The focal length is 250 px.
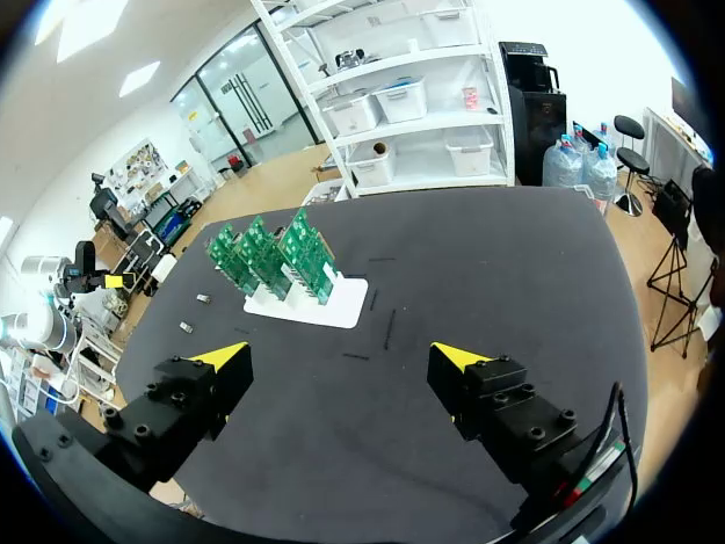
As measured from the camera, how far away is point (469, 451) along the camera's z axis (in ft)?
0.581

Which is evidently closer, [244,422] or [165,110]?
[244,422]

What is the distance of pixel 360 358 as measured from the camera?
29.0 centimetres

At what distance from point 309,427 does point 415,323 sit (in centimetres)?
18.5

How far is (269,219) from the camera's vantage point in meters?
0.611

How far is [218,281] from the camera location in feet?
1.673

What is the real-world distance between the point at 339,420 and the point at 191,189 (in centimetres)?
496.1

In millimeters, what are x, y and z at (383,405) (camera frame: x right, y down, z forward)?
(25, 148, 242)

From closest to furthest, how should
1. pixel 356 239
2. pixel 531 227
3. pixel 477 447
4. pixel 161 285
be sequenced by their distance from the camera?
pixel 477 447
pixel 531 227
pixel 356 239
pixel 161 285

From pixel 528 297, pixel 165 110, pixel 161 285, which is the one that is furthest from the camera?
pixel 165 110

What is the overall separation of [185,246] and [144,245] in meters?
0.830

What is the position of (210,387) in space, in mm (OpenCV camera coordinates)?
(-49, 40, 63)

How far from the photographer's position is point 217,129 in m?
3.303

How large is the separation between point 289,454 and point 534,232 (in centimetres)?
45.8

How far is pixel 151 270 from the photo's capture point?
194.1 cm

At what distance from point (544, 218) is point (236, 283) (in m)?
0.517

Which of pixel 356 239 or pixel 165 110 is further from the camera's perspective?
pixel 165 110

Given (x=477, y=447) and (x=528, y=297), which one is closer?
(x=477, y=447)

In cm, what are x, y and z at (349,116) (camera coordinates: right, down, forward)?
(-6.4, -93.5, 126.0)

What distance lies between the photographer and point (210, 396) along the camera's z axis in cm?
6.2

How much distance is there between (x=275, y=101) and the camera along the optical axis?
2.818m

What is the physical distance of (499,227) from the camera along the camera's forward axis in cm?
34.1

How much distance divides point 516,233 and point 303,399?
38.5 cm
